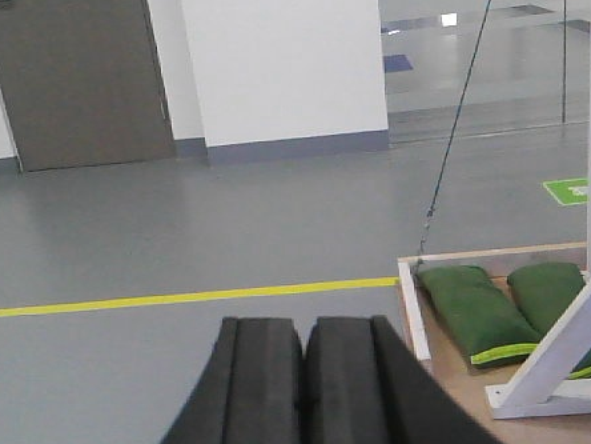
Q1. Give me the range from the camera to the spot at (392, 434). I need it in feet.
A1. 0.3

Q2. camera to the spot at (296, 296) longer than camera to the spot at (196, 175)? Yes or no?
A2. no

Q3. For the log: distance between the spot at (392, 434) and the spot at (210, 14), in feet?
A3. 10.8

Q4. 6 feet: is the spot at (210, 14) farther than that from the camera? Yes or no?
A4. yes

